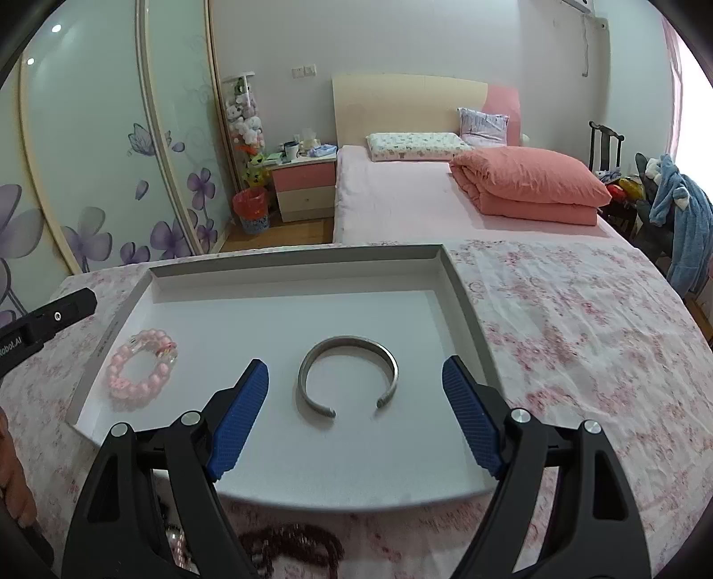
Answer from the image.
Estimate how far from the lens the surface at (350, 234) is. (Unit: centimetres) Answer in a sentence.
The camera is separated from the surface at (350, 234) by 93 cm.
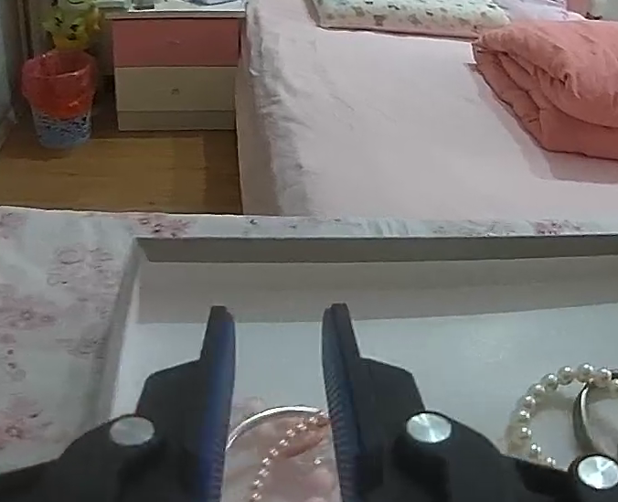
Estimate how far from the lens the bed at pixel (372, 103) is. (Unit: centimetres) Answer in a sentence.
The camera is separated from the bed at pixel (372, 103) by 123 cm.
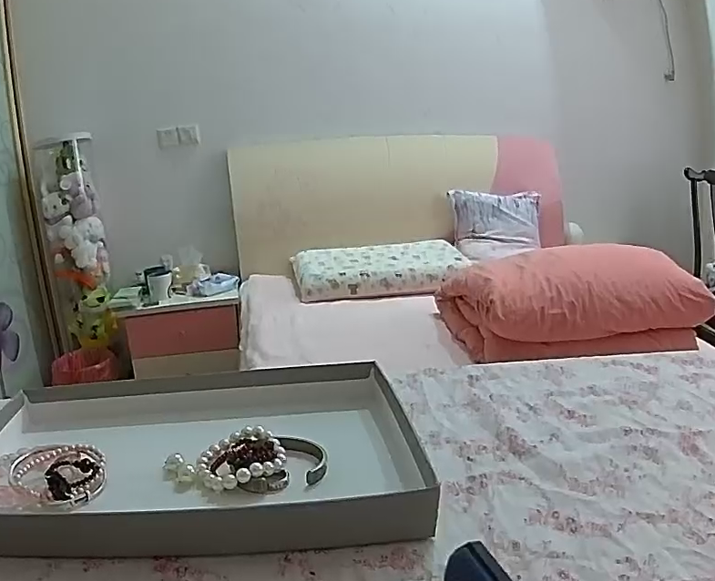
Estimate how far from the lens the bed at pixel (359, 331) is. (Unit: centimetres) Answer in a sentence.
The camera is separated from the bed at pixel (359, 331) by 163 cm.
